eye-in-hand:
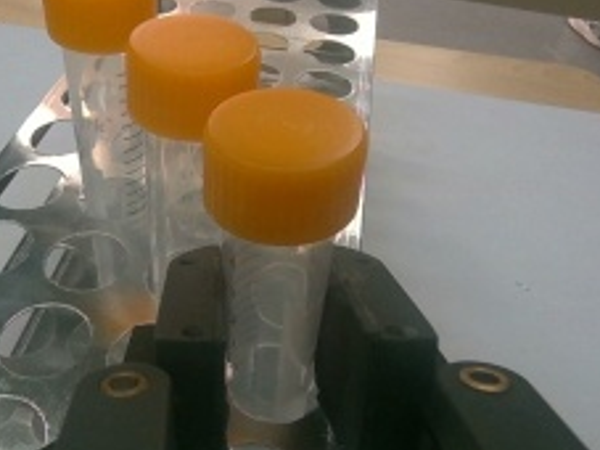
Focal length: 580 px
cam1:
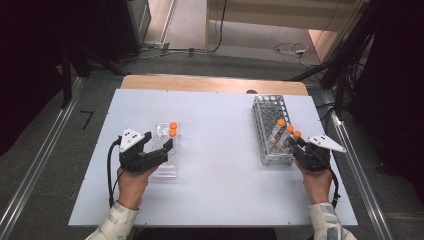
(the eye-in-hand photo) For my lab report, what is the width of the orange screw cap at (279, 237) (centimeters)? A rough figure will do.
2
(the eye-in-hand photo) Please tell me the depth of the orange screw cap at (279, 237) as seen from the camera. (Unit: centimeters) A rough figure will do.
7
